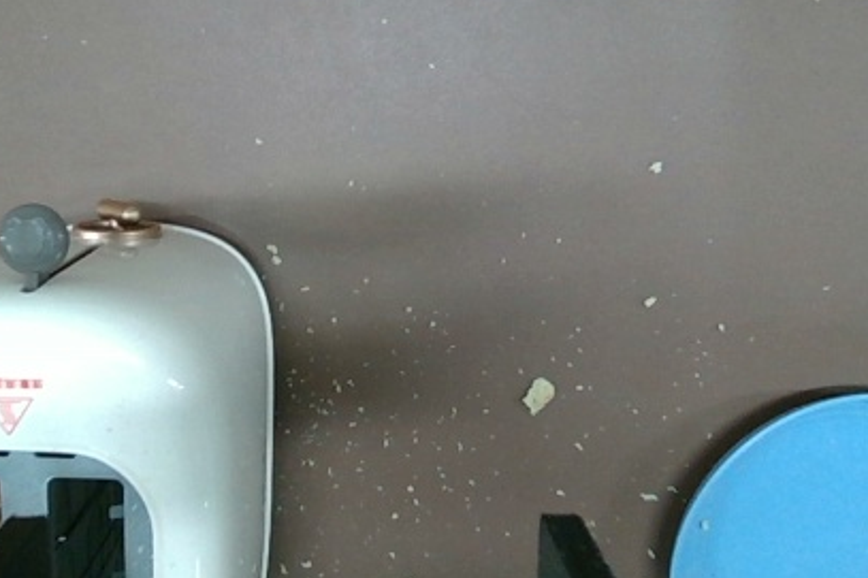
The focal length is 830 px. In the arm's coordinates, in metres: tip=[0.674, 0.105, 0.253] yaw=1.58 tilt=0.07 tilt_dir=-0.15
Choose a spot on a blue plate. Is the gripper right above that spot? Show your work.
Blue plate: pixel (858, 536)
Spot straight below the gripper: (335, 262)
Error right in the picture ≈ 0.278 m
Error up in the picture ≈ -0.156 m
Picture right, in the arm's axes = (cos(yaw), sin(yaw)) = (cos(1.58), sin(1.58)) = (-0.009, 1.000)
Picture up, in the arm's axes = (-sin(yaw), cos(yaw)) = (-1.000, -0.009)
Move = error right * picture right + error up * picture up = 0.278 * (-0.009, 1.000) + (-0.156) * (-1.000, -0.009) = (0.153, 0.279) m
Goal = tip + move = (0.674, 0.105) + (0.153, 0.279) = (0.827, 0.384) m
Distance to move = sqrt(0.153^2 + 0.279^2) = 0.318 m
Lined up (within 0.02 m)? 0.318 >= 0.02, so no
